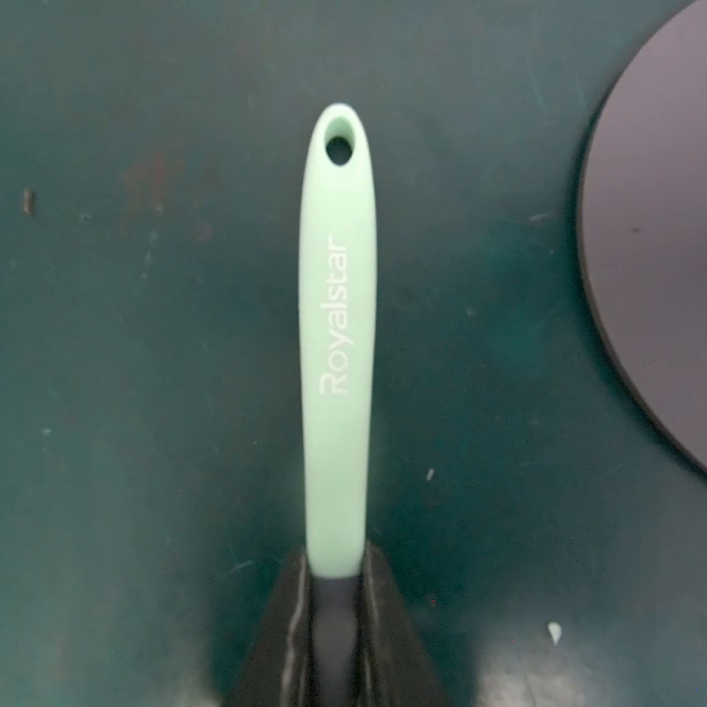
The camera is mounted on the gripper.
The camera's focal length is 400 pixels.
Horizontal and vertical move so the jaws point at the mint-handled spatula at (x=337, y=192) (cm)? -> right: 0.1 centimeters, up: 7.8 centimeters
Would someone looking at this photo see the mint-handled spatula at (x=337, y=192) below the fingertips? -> no
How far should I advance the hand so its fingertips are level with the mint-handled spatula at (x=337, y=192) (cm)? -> 2.2 centimeters
